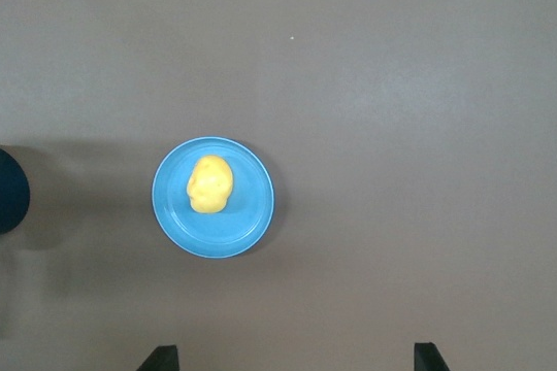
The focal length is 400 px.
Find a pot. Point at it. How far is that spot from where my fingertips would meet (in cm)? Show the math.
Where the fingertips would meet: pixel (297, 350), depth ≈ 16.4 cm
Pot: pixel (6, 190), depth ≈ 61.5 cm
Forward = object depth - fingertip depth = 61.5 - 16.4 = 45.1 cm
Right of the fingertips ≈ -48.2 cm
Down from the fingertips ≈ -8.4 cm
Total distance = √(forward² + right² + down²) = √(45.1² + (-48.2)² + (-8.4)²) = 66.5 cm
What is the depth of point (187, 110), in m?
0.641
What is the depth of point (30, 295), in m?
0.699
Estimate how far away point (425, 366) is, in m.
0.130
